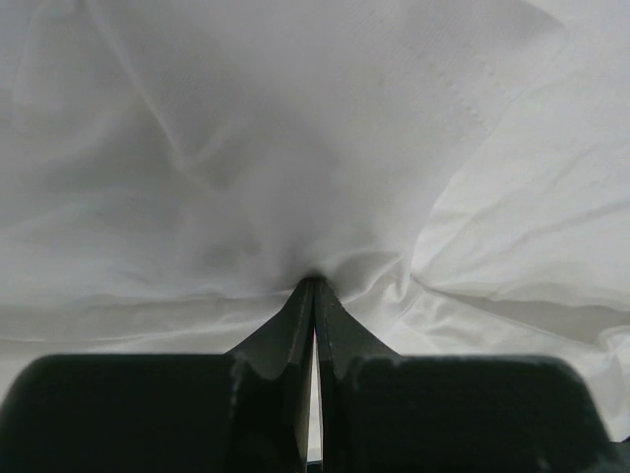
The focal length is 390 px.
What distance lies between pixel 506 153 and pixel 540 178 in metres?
0.021

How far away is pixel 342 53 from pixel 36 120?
0.263 ft

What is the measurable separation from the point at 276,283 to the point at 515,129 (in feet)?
0.314

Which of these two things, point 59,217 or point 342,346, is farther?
point 59,217

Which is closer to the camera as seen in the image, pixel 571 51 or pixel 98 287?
pixel 571 51

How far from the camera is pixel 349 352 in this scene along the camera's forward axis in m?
0.079

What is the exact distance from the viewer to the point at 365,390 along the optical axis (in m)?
0.031

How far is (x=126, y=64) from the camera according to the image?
9.4 centimetres

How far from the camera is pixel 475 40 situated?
0.103 meters

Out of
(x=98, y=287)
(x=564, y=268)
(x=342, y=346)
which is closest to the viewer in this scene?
(x=342, y=346)

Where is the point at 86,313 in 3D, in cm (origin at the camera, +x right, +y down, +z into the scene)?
(-8.4, 2.6, 13.9)

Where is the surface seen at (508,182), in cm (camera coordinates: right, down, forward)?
(6.8, -2.1, 13.7)

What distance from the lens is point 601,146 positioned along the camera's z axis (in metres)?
0.131

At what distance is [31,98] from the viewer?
0.309 ft

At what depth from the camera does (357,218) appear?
129mm

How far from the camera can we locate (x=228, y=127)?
0.107m

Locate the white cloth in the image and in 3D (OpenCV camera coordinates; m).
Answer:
(295,148), at (-0.006, -0.028, 0.113)

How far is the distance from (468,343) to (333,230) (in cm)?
9.9
